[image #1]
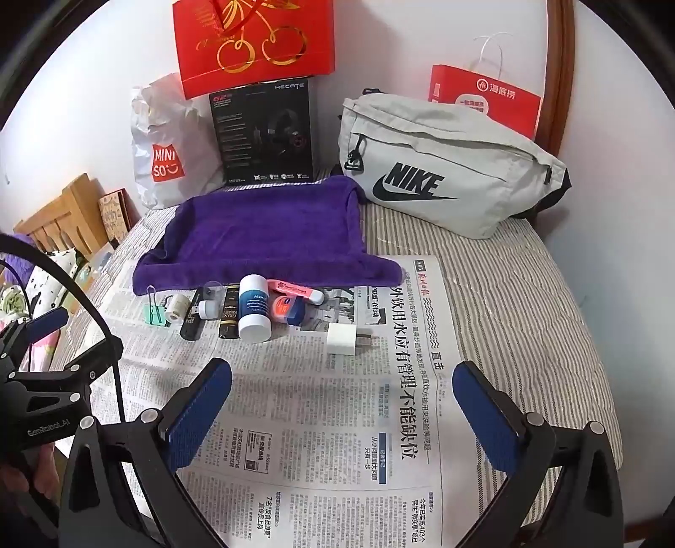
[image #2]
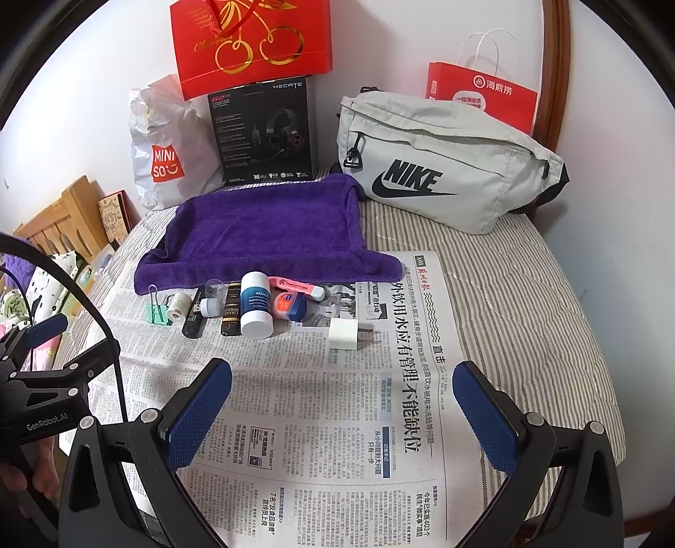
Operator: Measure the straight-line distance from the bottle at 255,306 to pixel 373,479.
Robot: Around 0.207 m.
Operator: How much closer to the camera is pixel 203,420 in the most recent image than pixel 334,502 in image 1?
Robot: 0.088 m.
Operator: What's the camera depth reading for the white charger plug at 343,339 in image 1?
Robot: Around 0.250 m.
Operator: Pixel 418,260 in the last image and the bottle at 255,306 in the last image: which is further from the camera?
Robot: Pixel 418,260 in the last image.
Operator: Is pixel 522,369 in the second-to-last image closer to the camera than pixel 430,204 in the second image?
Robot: Yes.
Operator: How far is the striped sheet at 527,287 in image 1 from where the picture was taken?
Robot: Around 0.324 m.
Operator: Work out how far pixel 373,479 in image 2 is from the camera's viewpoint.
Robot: Around 0.177 m.
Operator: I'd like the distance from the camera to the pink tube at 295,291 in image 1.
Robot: Around 0.309 m.
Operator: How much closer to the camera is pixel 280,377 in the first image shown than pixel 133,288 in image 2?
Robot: 0.089 m.
